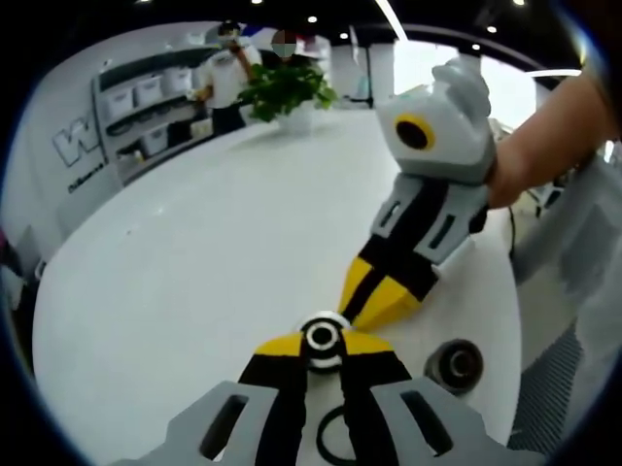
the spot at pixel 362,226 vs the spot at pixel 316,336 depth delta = 11.6 centimetres
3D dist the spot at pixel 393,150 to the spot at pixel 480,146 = 6.6 centimetres
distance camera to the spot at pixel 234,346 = 13.5 centimetres
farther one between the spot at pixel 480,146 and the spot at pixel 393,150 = the spot at pixel 393,150
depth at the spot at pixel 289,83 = 53.9 centimetres
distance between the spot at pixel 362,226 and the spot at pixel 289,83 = 60.2 centimetres
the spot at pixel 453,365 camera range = 9.1 centimetres
